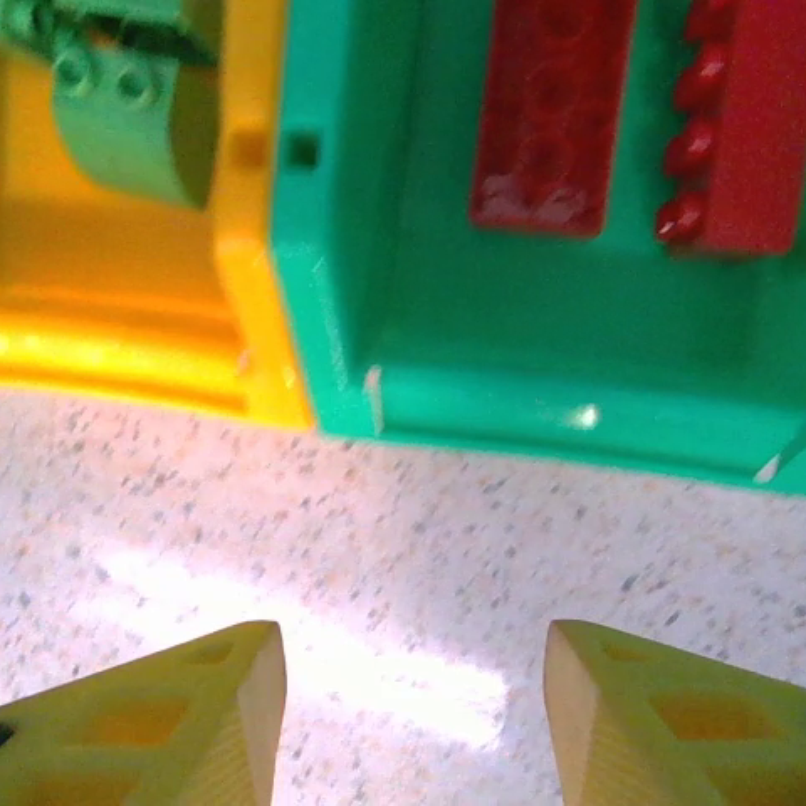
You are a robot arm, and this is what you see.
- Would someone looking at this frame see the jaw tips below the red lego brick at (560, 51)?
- yes
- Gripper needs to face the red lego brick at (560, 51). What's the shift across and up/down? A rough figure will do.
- right: 34 mm / up: 80 mm
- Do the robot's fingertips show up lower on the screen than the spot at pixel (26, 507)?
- yes
